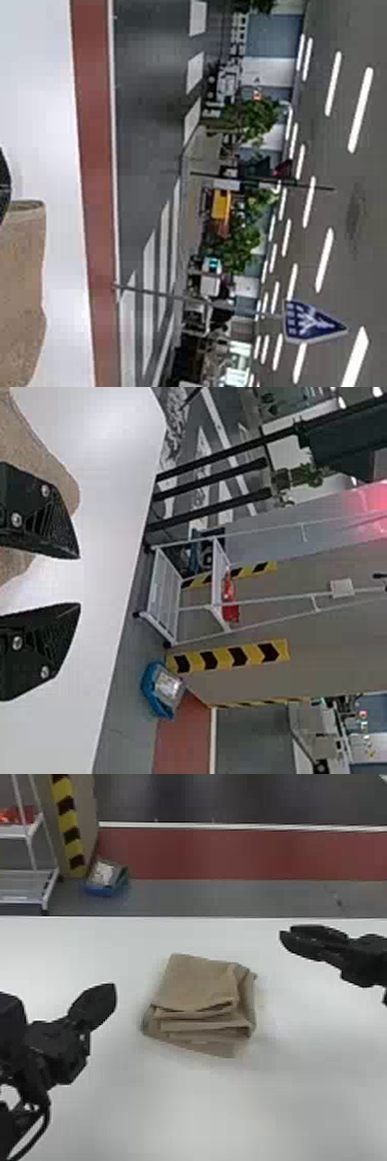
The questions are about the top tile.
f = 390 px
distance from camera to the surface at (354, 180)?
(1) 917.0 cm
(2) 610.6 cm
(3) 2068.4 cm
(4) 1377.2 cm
(2) 610.6 cm
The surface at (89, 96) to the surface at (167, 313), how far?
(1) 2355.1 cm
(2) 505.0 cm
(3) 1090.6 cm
(2) 505.0 cm
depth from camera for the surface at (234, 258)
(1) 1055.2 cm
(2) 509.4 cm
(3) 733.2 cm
(1) 1055.2 cm
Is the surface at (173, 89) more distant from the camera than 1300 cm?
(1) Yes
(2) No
(2) No
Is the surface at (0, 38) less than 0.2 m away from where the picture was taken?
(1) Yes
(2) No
(2) No
